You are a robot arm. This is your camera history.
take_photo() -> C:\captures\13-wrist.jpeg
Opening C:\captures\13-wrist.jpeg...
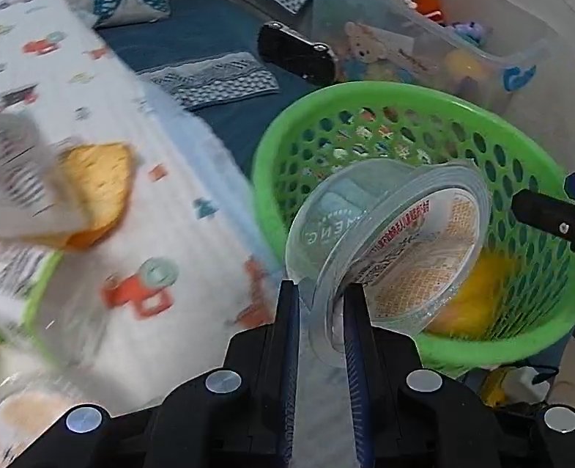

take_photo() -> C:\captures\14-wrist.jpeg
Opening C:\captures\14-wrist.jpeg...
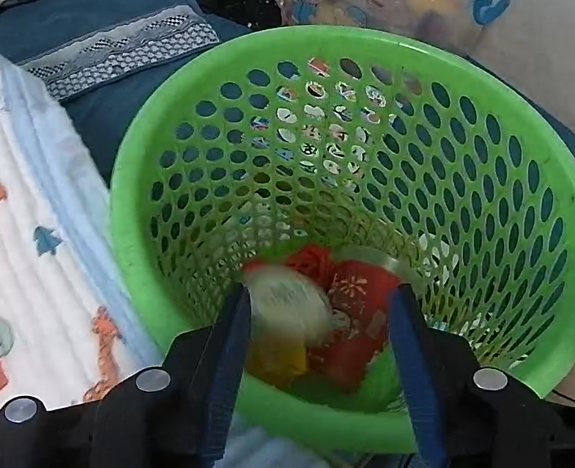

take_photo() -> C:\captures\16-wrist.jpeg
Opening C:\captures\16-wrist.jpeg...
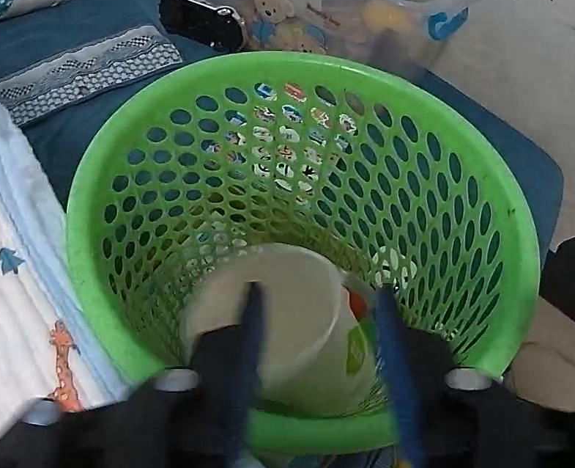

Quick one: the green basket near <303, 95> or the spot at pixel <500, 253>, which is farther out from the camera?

The green basket near <303, 95>.

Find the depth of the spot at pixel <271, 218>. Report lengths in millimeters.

435 mm.

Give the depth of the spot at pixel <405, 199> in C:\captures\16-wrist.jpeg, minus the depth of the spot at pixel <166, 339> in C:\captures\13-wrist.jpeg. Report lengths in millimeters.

136 mm.

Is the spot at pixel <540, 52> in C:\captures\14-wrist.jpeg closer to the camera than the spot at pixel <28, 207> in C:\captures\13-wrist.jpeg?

Nope.

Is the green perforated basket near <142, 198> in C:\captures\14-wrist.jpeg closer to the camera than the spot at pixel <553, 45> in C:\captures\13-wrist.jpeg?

Yep.

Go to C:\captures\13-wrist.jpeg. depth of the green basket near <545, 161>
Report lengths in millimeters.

351 mm.

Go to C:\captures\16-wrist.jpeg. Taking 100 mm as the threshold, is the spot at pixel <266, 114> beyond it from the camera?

Yep.

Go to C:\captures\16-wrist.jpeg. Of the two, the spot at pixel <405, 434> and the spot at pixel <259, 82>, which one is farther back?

The spot at pixel <259, 82>.

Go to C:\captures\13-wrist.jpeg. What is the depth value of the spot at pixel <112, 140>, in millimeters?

299 mm.

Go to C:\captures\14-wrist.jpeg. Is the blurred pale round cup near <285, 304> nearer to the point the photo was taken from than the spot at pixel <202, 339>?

Nope.

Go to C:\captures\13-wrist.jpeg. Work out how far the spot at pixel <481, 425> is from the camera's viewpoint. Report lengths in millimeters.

71 mm.

